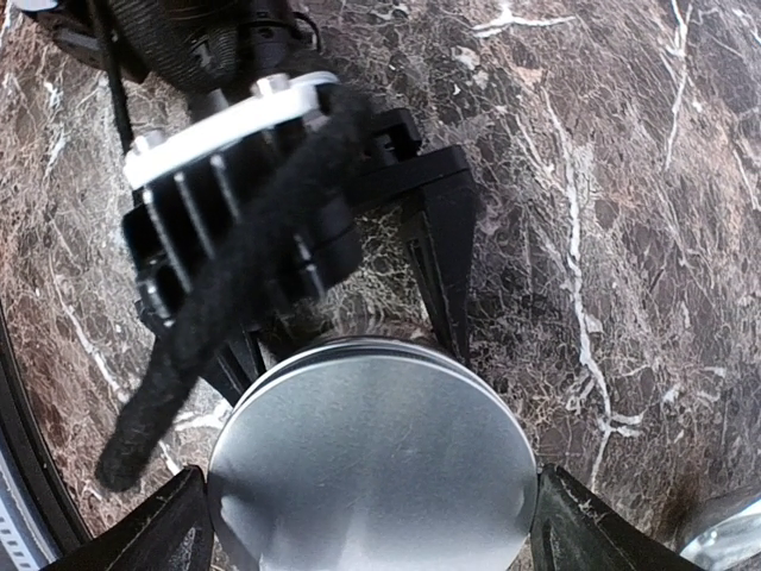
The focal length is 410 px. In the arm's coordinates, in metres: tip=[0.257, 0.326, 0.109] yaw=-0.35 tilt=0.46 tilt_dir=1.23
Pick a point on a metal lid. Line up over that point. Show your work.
Metal lid: pixel (369, 455)
Where the gripper would land: (370, 493)
Gap right in the picture ≈ 0.000 m
Gap up in the picture ≈ 0.012 m
Picture right, in the arm's axes = (cos(yaw), sin(yaw)) = (cos(-0.35), sin(-0.35)) = (0.939, -0.343)
Picture up, in the arm's axes = (-sin(yaw), cos(yaw)) = (0.343, 0.939)
Move = gap right * picture right + gap up * picture up = 0.000 * (0.939, -0.343) + 0.012 * (0.343, 0.939) = (0.004, 0.011) m
Target = tip + move = (0.257, 0.326) + (0.004, 0.011) = (0.261, 0.337) m
Length of the move = sqrt(0.004^2 + 0.011^2) = 0.012 m
Lined up before the move (within 0.02 m)? 0.012 < 0.02, so yes
